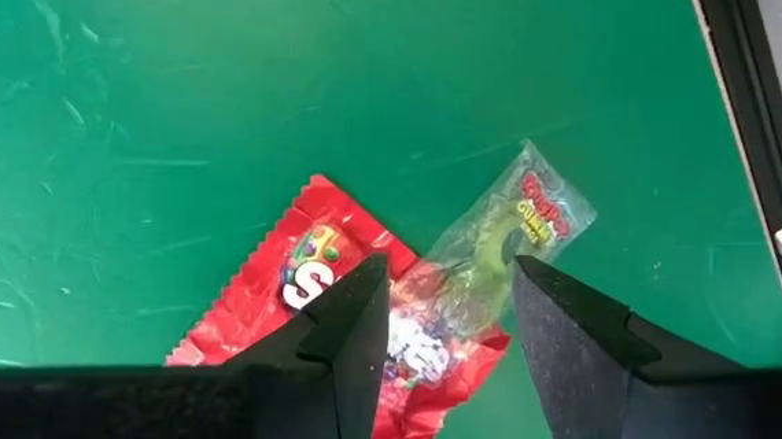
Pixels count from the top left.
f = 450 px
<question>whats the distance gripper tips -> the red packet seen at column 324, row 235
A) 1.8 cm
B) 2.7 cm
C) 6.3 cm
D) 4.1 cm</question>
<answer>D)</answer>
